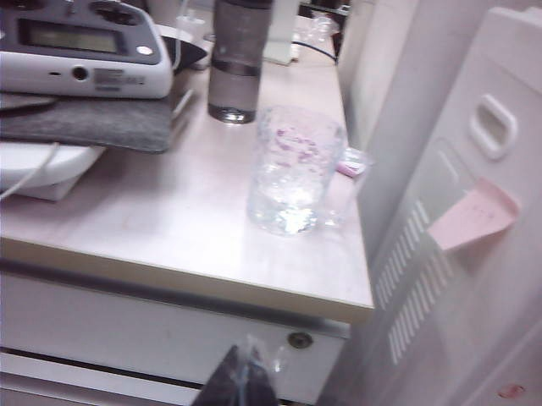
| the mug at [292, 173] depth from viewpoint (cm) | 31.7 |
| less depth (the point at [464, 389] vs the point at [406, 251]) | point at [464, 389] |
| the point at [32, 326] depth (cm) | 38.4 |
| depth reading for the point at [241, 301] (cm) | 32.1 |
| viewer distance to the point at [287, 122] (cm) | 35.3 |
